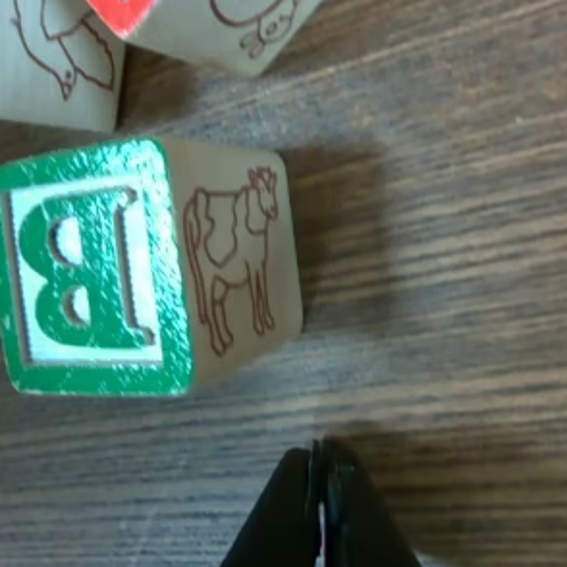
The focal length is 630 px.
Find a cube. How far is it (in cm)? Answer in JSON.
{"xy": [141, 228], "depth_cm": 7.1}
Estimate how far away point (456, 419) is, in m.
0.089
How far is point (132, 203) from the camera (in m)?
0.071
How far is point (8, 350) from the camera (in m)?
0.082
